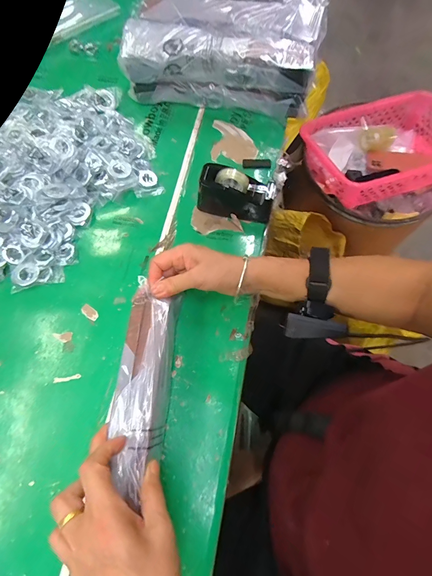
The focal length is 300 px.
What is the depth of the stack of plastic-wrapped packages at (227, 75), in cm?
52.9
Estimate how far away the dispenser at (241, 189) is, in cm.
45.8
